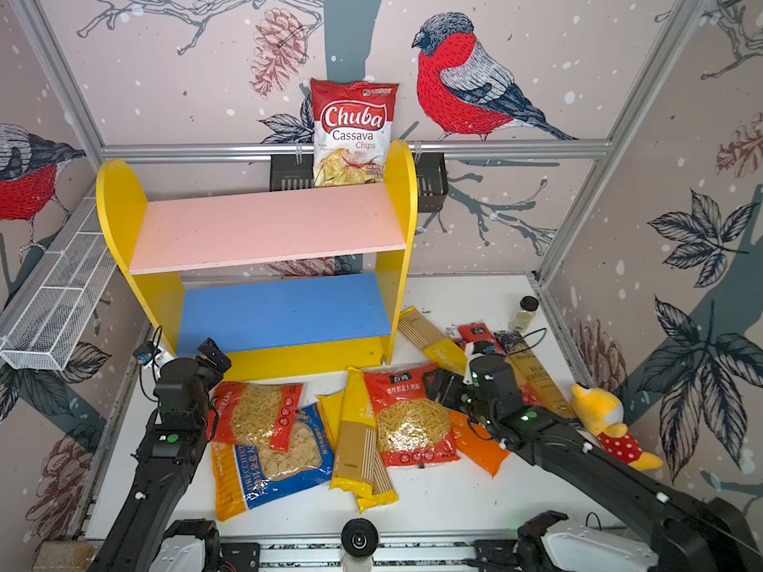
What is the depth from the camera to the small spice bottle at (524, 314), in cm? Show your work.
Edge pixels: (514, 331), (534, 297)
Physical size ≈ 10.5 cm
Apparent size = sqrt((534 - 514)^2 + (331 - 297)^2) = 39 px
Focal length ≈ 400 px
Depth = focal length * physical size / apparent size = 400 * 10.5 / 39 = 107.7 cm
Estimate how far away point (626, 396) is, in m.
0.93
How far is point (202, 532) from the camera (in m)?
0.65
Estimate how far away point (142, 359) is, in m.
0.68
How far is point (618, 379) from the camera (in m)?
0.96
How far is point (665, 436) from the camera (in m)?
0.82
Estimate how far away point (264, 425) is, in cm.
86.2
